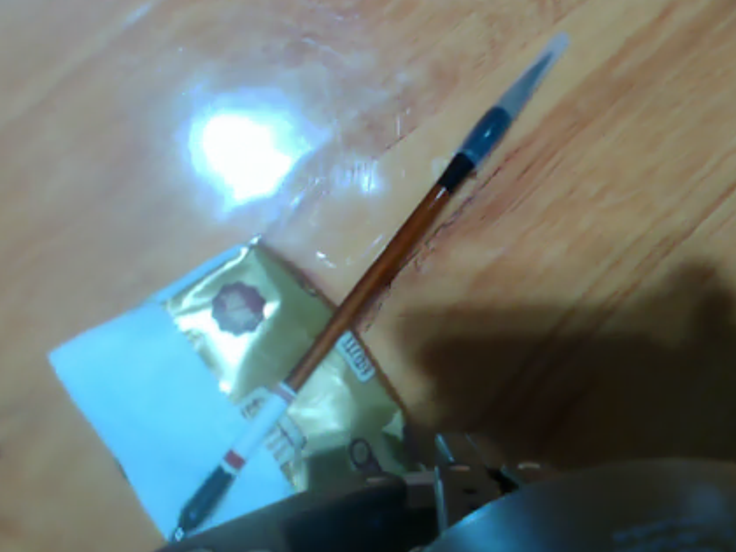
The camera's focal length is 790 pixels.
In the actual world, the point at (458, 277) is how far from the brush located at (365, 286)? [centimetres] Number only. 6.1
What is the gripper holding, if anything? Nothing that can be clearly seen.
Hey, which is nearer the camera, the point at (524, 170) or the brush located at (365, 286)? brush located at (365, 286)
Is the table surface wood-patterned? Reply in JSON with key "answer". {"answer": "yes"}
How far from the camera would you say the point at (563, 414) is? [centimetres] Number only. 34.4
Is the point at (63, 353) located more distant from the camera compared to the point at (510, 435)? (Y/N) N
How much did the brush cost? Can't tell from the photo.
